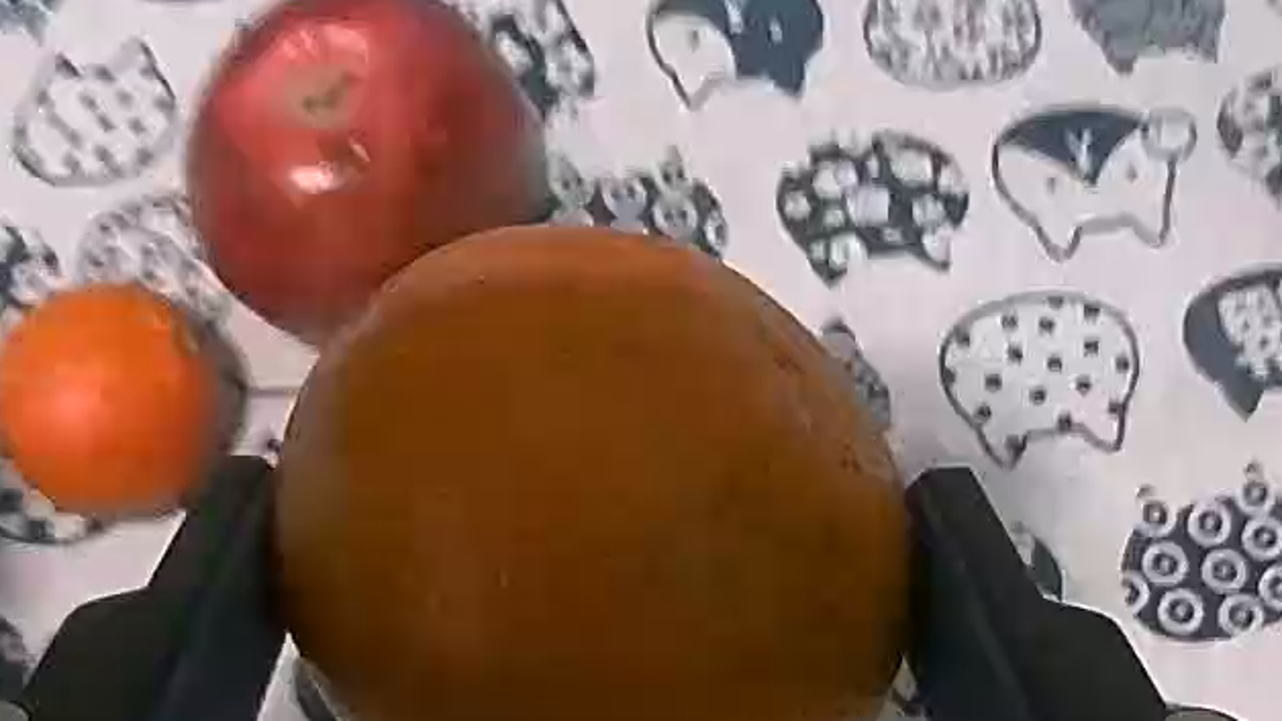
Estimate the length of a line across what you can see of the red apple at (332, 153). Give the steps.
Physical span ≈ 6.4 cm
Edge pixels: (197, 232), (496, 59)
Span in the image = √((496 - 197)² + (232 - 59)²) = 345 px
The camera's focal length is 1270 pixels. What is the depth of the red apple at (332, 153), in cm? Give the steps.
Depth = focal length × physical span / span in the image = 1270 × 6.4 / 345 = 23.6 cm
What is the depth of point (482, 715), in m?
0.10
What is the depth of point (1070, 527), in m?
0.22
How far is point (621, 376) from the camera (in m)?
0.10
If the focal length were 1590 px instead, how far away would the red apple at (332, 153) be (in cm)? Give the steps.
Depth = focal length × physical span / span in the image = 1590 × 6.4 / 345 = 29.5 cm
